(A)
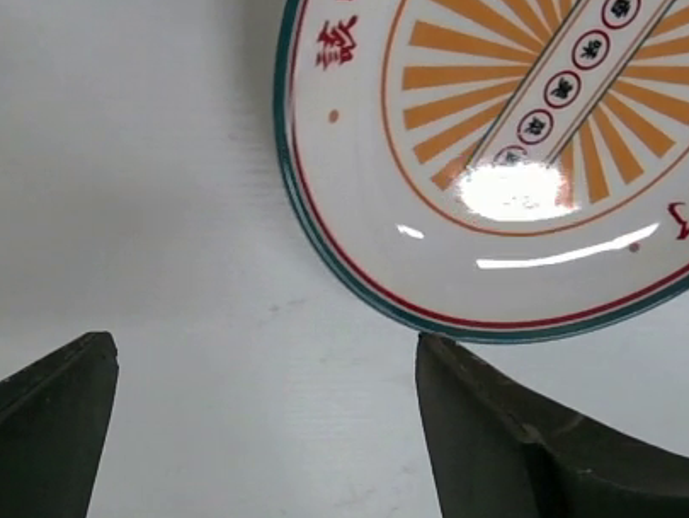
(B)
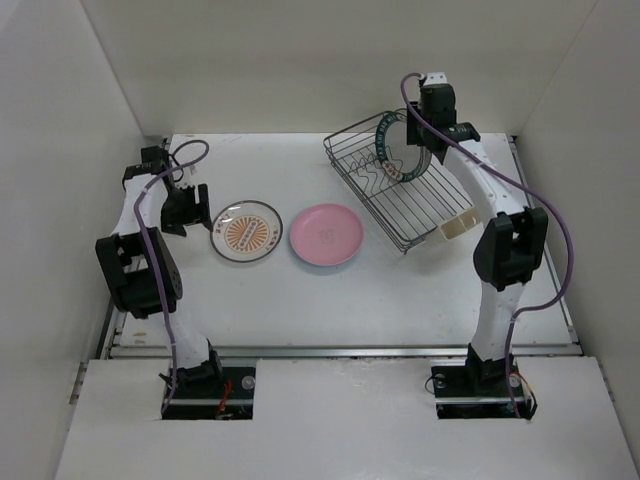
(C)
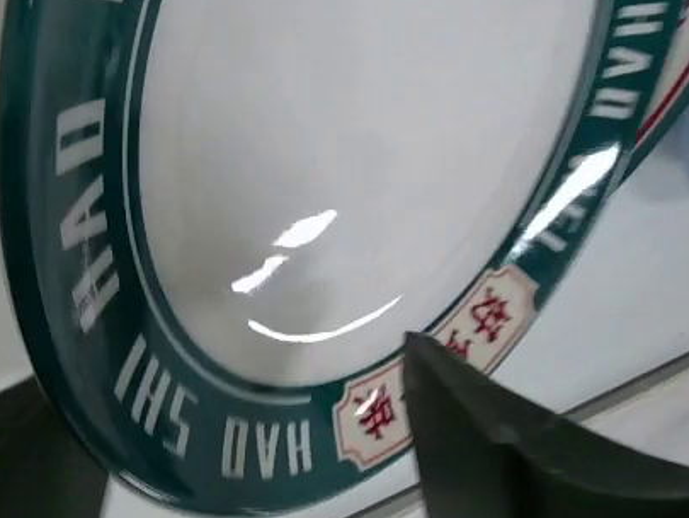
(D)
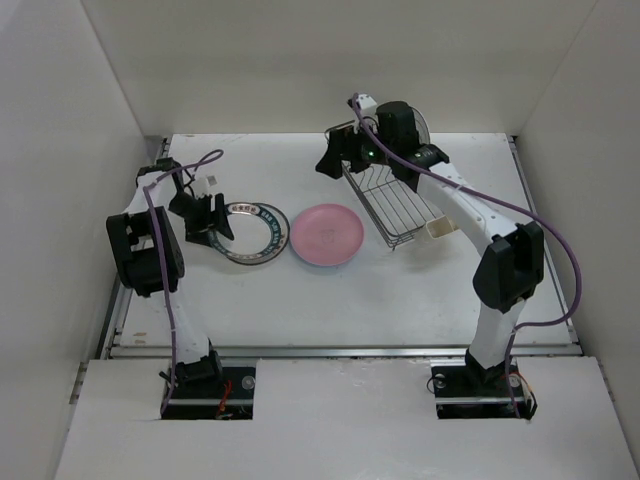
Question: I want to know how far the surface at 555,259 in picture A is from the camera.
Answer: 26.2 centimeters

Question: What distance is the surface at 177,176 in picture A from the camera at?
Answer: 20.9 centimeters

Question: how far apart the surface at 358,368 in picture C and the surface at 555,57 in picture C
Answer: 11.0 centimeters

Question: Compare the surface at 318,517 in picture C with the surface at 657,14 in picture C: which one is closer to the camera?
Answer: The surface at 657,14 in picture C

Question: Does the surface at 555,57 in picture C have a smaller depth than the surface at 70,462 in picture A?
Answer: Nope

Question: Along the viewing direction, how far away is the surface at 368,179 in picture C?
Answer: 19.3 centimeters

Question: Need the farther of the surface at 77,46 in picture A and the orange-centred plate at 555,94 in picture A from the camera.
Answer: The orange-centred plate at 555,94 in picture A

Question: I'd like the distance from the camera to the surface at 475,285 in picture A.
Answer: 25.8 centimeters

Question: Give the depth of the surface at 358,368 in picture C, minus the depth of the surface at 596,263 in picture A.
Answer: -6.4 centimeters

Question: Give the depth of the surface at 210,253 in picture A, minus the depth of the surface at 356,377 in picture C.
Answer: 3.1 centimeters

